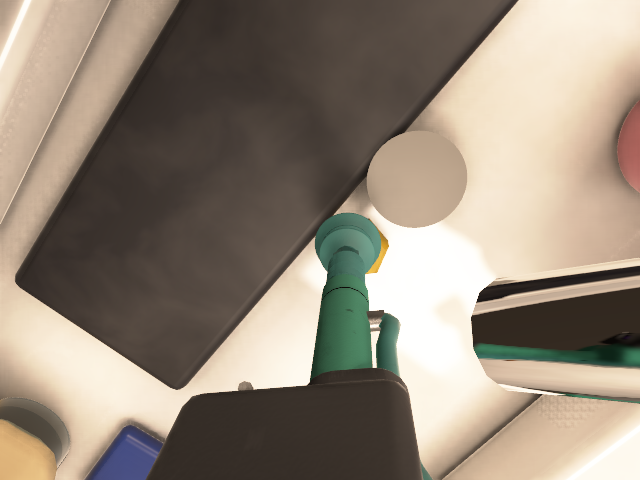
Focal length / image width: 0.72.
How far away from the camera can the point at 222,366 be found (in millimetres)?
322

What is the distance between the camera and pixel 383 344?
0.140 meters

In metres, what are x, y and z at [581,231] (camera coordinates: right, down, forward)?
(0.151, -0.005, 0.269)

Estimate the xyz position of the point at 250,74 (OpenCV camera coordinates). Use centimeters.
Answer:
(-3.5, -8.4, 23.6)

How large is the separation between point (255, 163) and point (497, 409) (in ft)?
0.755

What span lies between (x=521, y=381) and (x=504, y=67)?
19.1 cm

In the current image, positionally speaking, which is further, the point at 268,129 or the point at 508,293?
the point at 268,129

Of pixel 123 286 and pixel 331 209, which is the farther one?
pixel 123 286

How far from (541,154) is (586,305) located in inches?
7.57

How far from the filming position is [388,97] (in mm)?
234

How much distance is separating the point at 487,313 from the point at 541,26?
0.628 ft

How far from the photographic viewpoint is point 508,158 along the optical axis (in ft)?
0.847

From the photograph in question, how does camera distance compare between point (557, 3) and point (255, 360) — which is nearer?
point (557, 3)

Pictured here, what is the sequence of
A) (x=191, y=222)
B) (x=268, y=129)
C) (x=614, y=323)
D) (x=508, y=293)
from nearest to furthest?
(x=614, y=323) < (x=508, y=293) < (x=268, y=129) < (x=191, y=222)

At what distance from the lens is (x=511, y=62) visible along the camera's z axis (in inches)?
9.49

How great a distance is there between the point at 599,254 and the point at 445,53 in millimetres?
151

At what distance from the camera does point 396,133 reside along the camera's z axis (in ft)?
0.792

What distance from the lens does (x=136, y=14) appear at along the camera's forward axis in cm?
24.7

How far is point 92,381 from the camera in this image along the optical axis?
1.100ft

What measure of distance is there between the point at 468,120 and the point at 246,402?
0.748 feet

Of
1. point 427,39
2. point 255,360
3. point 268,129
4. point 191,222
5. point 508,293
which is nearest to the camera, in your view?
point 508,293

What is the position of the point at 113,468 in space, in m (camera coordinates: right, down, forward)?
(-0.153, 0.169, 0.344)

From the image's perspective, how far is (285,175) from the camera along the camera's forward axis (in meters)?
0.253
